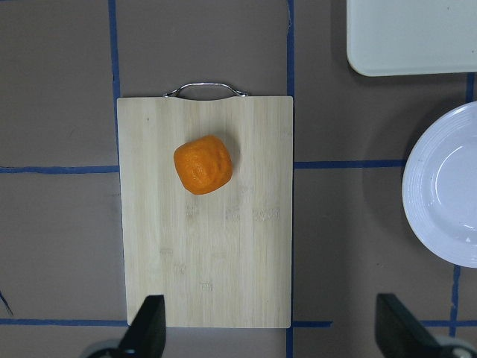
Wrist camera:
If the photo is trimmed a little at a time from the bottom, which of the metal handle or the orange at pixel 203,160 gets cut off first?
the orange
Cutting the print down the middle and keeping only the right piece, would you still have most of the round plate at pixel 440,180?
yes
